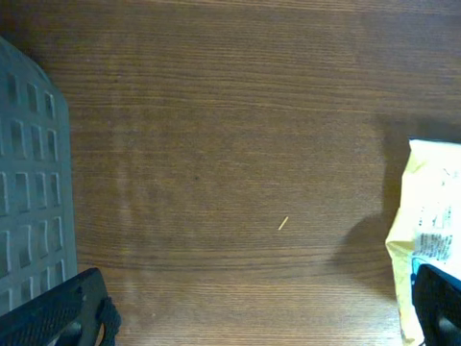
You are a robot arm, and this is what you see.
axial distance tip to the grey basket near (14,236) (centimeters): 10
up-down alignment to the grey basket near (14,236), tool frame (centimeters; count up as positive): -6
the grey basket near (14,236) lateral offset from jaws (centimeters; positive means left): 17
